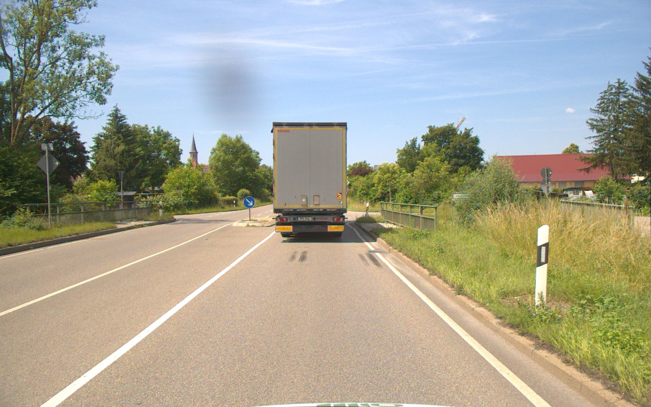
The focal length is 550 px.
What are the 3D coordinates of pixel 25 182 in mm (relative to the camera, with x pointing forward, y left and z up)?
(22856, 12737, 690)

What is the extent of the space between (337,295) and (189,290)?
8.12 ft

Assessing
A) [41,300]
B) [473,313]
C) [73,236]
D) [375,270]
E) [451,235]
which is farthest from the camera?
[73,236]

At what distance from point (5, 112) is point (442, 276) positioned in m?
30.6

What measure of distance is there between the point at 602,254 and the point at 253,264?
24.3 ft

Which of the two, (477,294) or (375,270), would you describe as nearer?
(477,294)

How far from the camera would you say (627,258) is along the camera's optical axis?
8067 mm

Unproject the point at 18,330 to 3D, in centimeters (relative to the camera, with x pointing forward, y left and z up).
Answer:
(634, 362, -144)

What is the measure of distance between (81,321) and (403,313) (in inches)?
165

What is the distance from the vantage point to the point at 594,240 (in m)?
10.7

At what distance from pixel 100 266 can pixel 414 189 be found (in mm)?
49806

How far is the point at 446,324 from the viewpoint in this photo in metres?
6.77

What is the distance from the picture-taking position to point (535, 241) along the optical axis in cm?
1233

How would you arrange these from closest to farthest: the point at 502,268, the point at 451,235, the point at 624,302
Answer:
the point at 624,302 → the point at 502,268 → the point at 451,235

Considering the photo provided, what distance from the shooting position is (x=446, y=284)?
363 inches

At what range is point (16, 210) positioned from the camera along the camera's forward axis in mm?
22542

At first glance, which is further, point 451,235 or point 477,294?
point 451,235

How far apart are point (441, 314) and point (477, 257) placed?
13.8 feet

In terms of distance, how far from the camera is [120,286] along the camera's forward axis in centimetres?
961

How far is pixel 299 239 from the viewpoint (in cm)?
1989

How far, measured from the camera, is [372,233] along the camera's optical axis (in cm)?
2114

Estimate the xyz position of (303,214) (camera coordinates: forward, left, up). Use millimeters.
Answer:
(21857, 1098, -534)

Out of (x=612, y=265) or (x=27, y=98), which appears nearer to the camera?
(x=612, y=265)
